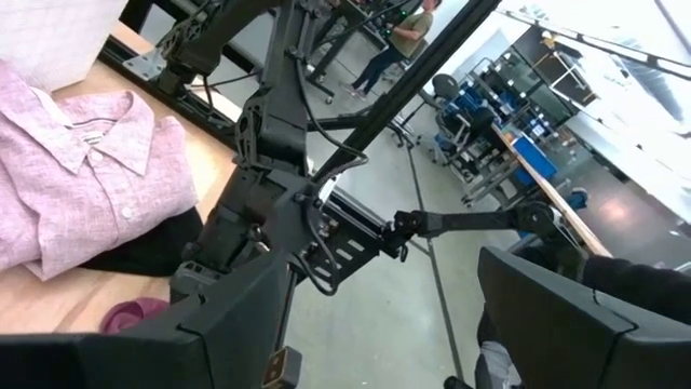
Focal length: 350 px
Figure out the distance from the fingertips to the black cloth near (x=145, y=257).
approx. 427 mm
Is the pink shirt near (x=99, y=174) rightward of where the gripper currently is?
no
Estimate depth: the pink shirt near (x=99, y=174).
approx. 406 mm
